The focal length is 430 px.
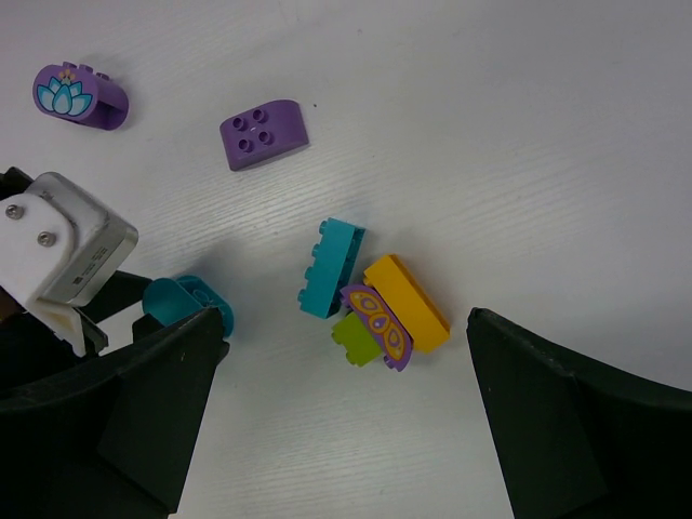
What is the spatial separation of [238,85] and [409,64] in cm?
12.7

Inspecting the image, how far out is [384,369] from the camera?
29.4 centimetres

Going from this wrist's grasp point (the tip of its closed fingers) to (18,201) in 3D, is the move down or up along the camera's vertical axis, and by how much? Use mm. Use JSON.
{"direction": "up", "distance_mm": 42}

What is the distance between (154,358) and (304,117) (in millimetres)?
240

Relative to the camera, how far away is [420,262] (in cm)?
28.6

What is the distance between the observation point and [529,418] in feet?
0.325

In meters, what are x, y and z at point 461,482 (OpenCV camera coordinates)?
(0.080, 0.151, 0.283)

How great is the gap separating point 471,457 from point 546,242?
0.489 ft

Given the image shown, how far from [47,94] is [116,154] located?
0.207 ft

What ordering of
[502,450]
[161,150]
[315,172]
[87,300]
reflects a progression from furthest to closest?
1. [161,150]
2. [315,172]
3. [87,300]
4. [502,450]

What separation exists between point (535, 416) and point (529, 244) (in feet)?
0.634

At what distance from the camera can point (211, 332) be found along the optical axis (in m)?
0.141

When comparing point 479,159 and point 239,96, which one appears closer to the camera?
point 479,159

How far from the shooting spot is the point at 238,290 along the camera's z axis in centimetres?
32.1

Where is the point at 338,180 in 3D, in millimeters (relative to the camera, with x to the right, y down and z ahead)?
(-2, -55, 299)

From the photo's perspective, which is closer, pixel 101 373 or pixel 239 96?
pixel 101 373

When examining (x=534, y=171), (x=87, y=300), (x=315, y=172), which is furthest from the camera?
(x=315, y=172)

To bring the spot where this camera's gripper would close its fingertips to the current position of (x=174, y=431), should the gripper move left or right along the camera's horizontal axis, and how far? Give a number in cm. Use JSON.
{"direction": "left", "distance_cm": 4.4}

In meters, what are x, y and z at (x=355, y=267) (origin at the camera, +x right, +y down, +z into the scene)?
(0.009, 0.007, 0.297)

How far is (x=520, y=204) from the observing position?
0.269 metres

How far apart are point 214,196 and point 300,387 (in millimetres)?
157

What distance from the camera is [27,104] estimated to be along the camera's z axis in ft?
1.212

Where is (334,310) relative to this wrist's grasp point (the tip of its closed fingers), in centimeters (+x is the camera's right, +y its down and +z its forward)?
(-0.5, 1.5, 14.2)

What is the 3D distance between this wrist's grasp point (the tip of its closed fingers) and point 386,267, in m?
0.116

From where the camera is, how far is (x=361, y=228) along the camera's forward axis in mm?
283

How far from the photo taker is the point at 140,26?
33.9cm

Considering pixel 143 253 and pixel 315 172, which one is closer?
pixel 315 172
